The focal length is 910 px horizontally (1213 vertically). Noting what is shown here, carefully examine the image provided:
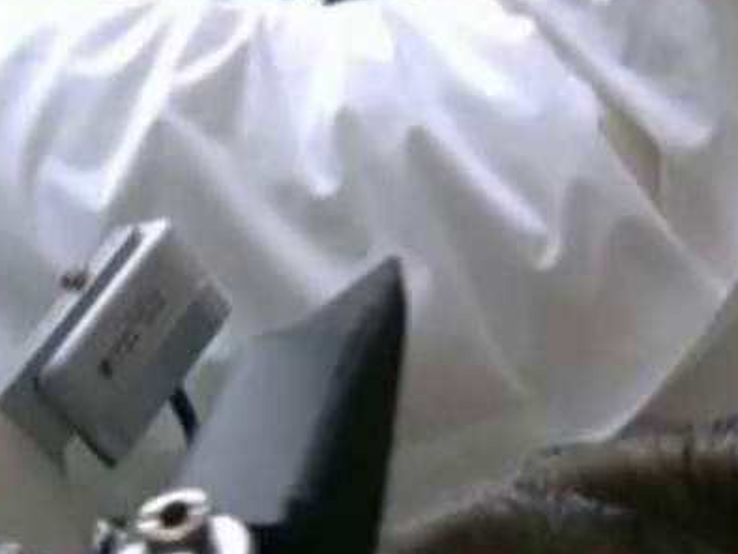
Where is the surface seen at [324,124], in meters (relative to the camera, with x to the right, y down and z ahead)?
(-0.019, -0.055, 0.452)

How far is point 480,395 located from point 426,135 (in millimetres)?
99

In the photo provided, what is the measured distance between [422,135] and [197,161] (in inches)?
4.10

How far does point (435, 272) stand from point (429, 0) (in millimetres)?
113

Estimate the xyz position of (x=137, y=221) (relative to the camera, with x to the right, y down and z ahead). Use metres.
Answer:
(-0.102, -0.018, 0.440)

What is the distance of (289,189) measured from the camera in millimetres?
446

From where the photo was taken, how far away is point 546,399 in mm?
443

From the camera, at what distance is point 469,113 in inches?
17.67

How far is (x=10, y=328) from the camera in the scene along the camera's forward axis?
0.431 meters

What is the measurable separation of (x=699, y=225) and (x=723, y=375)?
0.130m

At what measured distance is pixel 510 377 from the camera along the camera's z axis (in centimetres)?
44.4

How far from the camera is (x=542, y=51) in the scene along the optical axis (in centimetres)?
45.0

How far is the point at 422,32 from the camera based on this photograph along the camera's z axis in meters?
0.467

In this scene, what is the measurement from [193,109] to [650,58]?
21.9cm

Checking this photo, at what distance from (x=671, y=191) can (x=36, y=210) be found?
0.950 ft

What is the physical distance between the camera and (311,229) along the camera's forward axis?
1.458 ft

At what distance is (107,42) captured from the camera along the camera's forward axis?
463 millimetres

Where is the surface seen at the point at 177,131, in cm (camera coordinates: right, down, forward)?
(-8.6, -5.0, 44.8)
